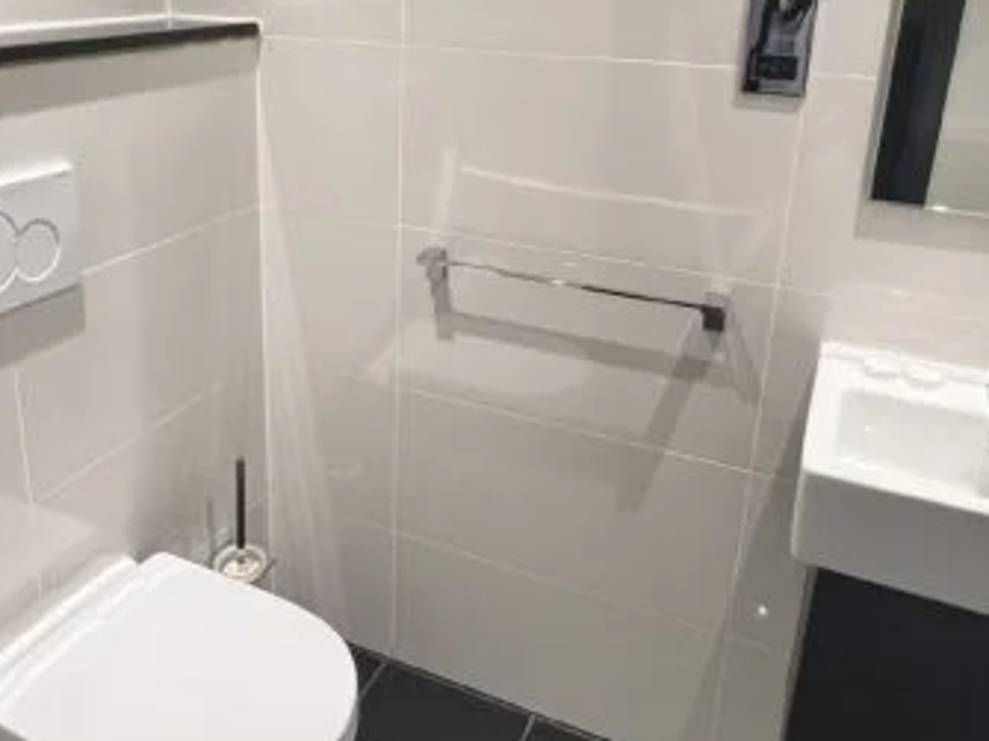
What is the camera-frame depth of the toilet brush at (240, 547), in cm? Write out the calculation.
Edge pixels: (244, 457), (215, 572)
Actual span parallel to the image plane ≈ 22.2 cm
Apparent span = √((244 − 215)² + (572 − 457)²) = 119 px
Focal length ≈ 950 px
Distance from the camera = focal length × actual span / apparent span = 950 × 22.2 / 119 = 177.2 cm
